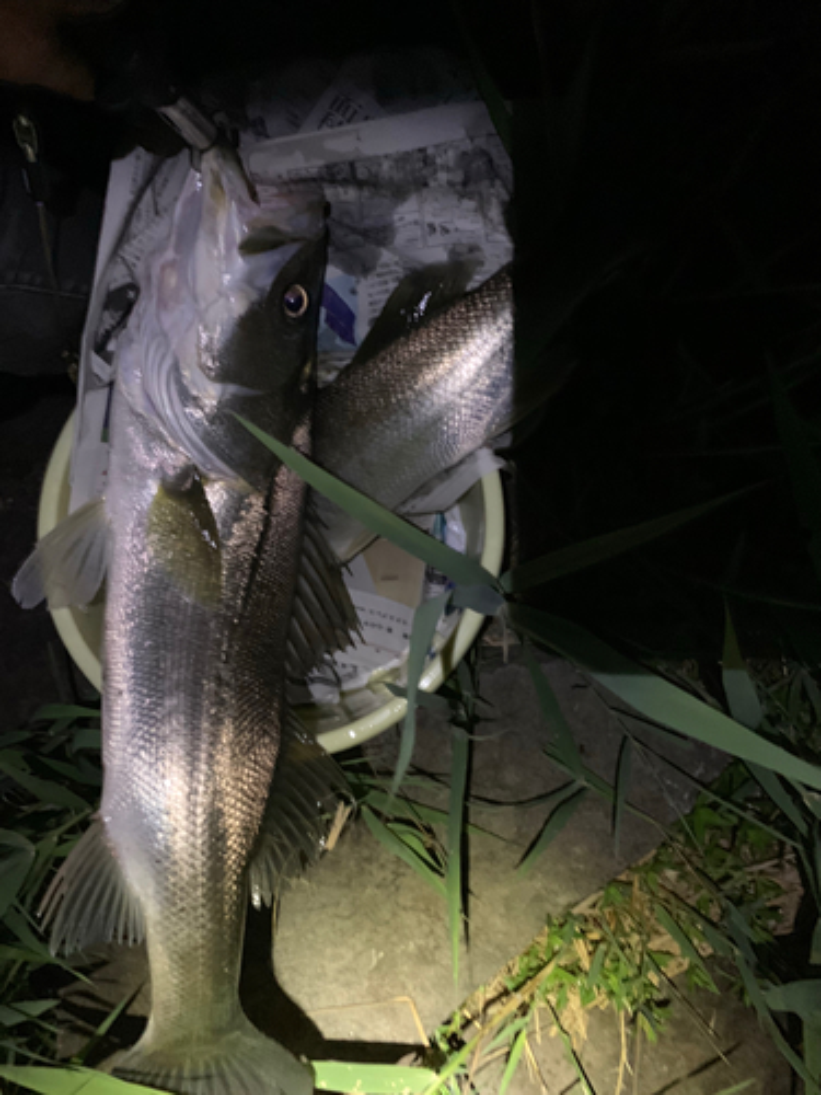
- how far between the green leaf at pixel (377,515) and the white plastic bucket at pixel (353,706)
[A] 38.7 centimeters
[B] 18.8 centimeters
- B
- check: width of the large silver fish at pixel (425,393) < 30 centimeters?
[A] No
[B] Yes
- B
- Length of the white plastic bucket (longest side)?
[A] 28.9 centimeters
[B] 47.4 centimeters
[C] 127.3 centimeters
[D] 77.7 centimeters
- A
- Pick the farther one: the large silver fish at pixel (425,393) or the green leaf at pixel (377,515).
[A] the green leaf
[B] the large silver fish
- B
